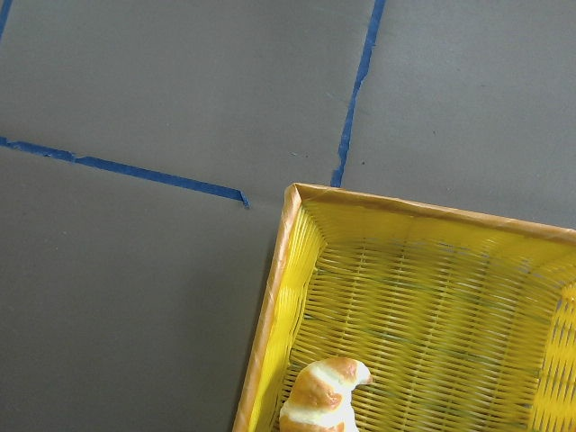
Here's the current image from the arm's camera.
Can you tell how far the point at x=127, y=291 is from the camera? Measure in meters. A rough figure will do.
approximately 0.41 metres
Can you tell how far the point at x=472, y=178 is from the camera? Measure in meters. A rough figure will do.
approximately 0.39 metres
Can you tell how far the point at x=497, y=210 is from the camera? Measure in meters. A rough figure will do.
approximately 0.39 metres
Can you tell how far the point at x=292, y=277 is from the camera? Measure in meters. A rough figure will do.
approximately 0.35 metres
